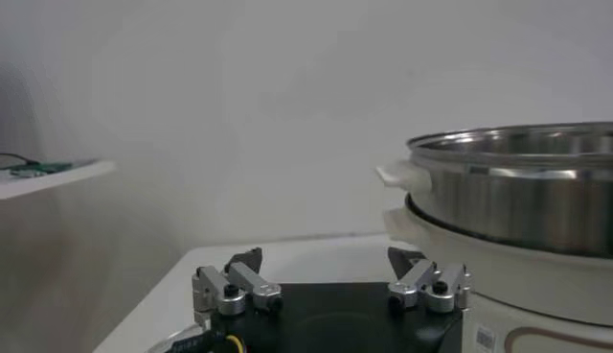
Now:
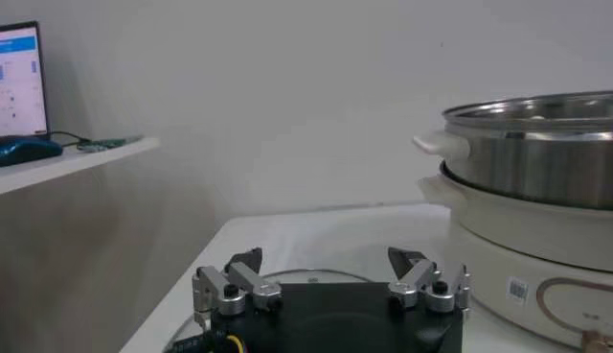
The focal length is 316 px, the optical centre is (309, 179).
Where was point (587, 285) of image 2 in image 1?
[558, 336]
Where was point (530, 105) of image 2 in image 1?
[495, 136]
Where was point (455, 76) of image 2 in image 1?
[424, 104]
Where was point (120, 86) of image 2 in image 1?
[76, 105]
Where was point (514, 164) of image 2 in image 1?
[477, 201]
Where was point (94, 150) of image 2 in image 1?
[30, 175]
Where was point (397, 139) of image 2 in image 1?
[367, 167]
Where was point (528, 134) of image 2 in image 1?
[491, 169]
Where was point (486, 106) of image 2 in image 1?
[451, 136]
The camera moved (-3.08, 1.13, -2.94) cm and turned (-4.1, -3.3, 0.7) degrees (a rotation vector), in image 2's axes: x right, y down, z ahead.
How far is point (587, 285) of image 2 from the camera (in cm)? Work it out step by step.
Match in image 1: (558, 336)
Lens distortion: small
Corrected for the turn = (558, 336) rotated by (4.1, 3.3, -0.7) degrees = (582, 312)
Parallax in y = 312 - 285 = 27 px
Pixels from centre = 312 - 179 = 133 px
Depth = (focal length × move down - pixels from centre × move ahead) / parallax = (316 × 1.13 - 133 × (-2.94)) / 27 = (357.08 - (-391.02)) / 27 = 748.1 / 27 = 27.7 cm
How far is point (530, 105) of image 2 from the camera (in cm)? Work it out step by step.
Match in image 1: (495, 136)
Lens distortion: small
Corrected for the turn = (495, 136) rotated by (4.1, 3.3, -0.7) degrees = (522, 108)
Parallax in x = 522 - 530 = -8 px, too small to triangulate
Depth by eye ≈ 46.5 cm
